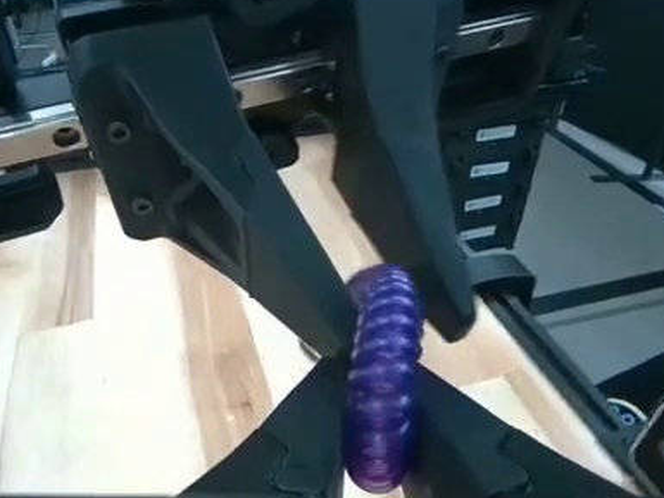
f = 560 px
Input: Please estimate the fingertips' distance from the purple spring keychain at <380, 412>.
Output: approx. 2.7 cm
